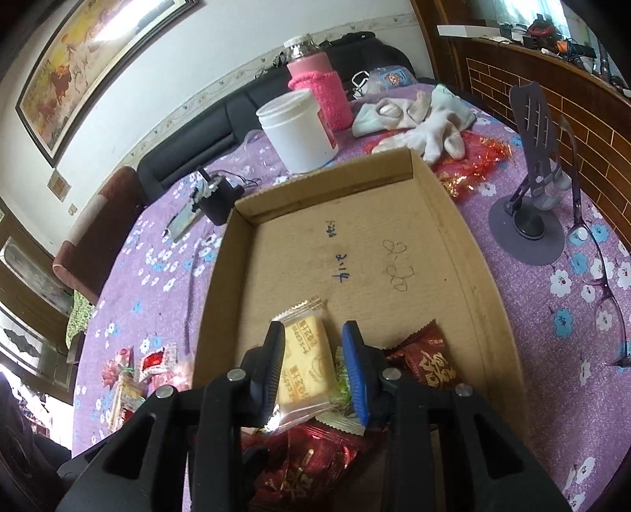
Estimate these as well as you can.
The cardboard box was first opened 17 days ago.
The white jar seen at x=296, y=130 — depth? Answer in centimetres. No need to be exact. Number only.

28

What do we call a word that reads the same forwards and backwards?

It is called a palindrome.

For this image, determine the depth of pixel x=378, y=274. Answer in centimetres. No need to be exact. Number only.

18

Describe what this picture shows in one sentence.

A black gripper reaches into an open cardboard box holding wrapped snacks, on a table with a purple floral cloth and assorted household items.

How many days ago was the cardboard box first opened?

17 days ago

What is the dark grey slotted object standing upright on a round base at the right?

A slotted spatula

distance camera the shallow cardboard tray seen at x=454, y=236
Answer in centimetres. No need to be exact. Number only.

16

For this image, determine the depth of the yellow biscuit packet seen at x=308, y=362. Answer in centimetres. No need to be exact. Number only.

14

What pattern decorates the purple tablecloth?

It has a pattern of small white and blue flowers.

